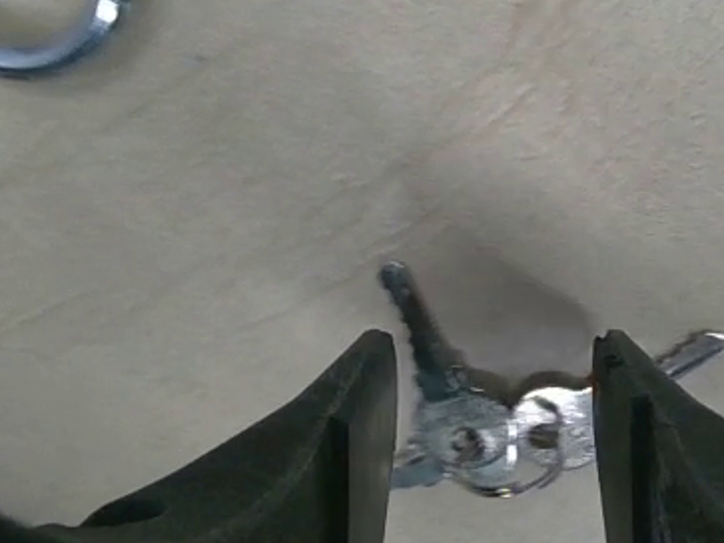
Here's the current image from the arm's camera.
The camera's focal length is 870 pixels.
Q1. Taking depth into account, what's the distance between pixel (138,72) and pixel (517,394)?
A1. I'd say 8.8 cm.

Q2. Next, the distance between pixel (567,452) and pixel (314,440).
A2. Roughly 8.3 cm.

Q3. is pixel (567,452) more distant from the lens than pixel (90,486)
A3. no

Q4. What is the distance between the camera and pixel (517,394)?
A4. It's roughly 16.2 cm from the lens.

Q5. Given pixel (126,410) and pixel (272,168), return the one farther from the camera.
A5. It's pixel (126,410).

